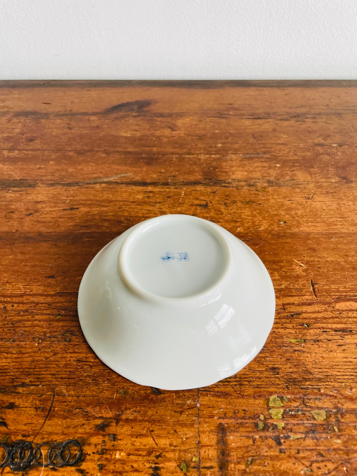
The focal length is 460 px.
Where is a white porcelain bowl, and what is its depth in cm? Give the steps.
Position in the image: (176, 303)
Endpoints: (78, 303), (273, 303)
Size in the image = 273 - 78 = 195 px
Real size: about 12.3 cm
Depth = focal length * real size / size in the image = 460 * 12.3 / 195 = 29.0 cm
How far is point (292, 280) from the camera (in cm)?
35.1
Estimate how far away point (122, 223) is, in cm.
39.6
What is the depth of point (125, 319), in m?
0.286
